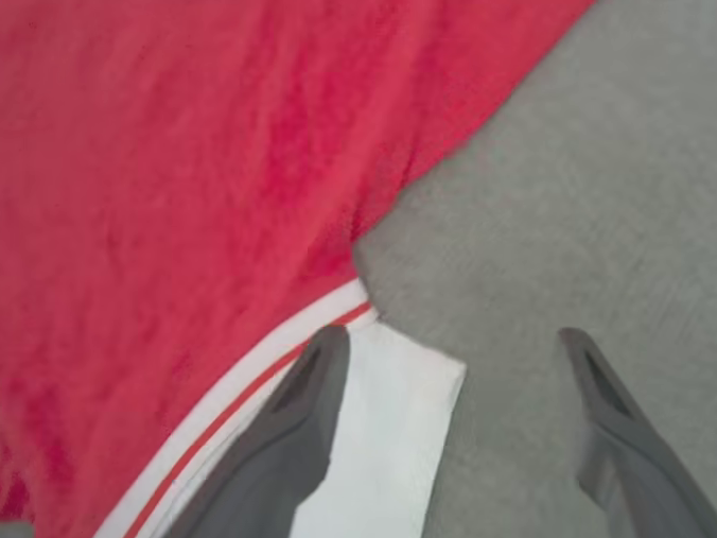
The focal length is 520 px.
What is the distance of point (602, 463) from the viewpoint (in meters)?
0.08

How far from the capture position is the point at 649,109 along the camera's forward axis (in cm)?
25.0

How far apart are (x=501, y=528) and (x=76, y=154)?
0.27 metres

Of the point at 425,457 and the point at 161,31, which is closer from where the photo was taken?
the point at 425,457

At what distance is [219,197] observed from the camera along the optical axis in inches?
10.33

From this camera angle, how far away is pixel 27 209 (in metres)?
0.28

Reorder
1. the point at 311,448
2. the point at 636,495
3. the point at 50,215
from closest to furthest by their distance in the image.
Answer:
the point at 636,495, the point at 311,448, the point at 50,215

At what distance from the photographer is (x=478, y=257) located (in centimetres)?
23.8

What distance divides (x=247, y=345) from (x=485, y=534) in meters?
0.13

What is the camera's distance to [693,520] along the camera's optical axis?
6.1 cm

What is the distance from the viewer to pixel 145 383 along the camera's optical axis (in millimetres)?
251

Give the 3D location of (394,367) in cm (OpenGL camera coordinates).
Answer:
(1.6, -4.4, -23.3)

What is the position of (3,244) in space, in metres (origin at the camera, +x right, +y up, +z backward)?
(-0.168, 0.011, -0.278)

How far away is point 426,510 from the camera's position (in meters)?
0.22

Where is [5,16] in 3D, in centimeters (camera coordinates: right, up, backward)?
(-18.4, 13.3, -30.7)

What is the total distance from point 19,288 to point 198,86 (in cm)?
12.8

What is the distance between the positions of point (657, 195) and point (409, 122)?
4.96 inches

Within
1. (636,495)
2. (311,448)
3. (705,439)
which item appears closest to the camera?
(636,495)

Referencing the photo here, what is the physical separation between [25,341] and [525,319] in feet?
0.76

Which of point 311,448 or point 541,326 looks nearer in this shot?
point 311,448

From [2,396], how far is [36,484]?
44 millimetres

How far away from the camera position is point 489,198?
24.4 centimetres

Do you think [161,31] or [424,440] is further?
[161,31]
